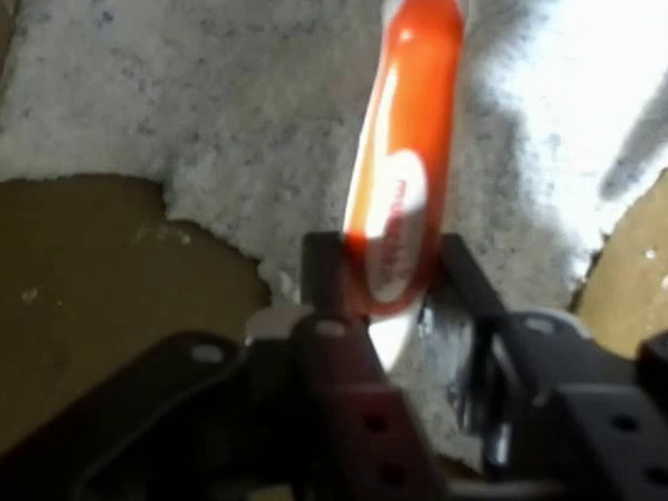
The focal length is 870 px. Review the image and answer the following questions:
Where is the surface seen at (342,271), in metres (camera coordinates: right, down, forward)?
(0.001, 0.003, 0.150)

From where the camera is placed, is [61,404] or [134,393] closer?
[134,393]

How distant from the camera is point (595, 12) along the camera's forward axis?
203mm

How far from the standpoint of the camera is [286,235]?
0.240 meters

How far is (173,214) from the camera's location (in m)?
0.250

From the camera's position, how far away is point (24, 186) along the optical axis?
0.780ft

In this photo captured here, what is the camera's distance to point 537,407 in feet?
0.361

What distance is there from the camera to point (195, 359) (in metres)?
0.117

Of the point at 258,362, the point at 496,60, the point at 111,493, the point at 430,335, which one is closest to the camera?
the point at 111,493

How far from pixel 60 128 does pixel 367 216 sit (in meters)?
0.110

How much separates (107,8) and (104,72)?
0.057ft

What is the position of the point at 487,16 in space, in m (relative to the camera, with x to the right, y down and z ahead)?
(0.035, -0.054, 0.204)

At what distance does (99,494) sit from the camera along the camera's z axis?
9.4cm

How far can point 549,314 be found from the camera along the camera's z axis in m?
0.140

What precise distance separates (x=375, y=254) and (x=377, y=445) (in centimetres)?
6.4

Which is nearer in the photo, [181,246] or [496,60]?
[496,60]

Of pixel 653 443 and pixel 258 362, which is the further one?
pixel 258 362

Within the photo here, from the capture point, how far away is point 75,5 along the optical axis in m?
0.208

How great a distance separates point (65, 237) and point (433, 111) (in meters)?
0.129

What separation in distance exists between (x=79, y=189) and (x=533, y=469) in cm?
17.0

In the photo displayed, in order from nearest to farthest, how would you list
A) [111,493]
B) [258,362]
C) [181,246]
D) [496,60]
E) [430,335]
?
[111,493], [258,362], [430,335], [496,60], [181,246]

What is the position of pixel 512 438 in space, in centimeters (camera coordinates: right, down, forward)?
(2.3, 2.4, 12.1)

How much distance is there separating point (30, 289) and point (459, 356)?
0.132 metres
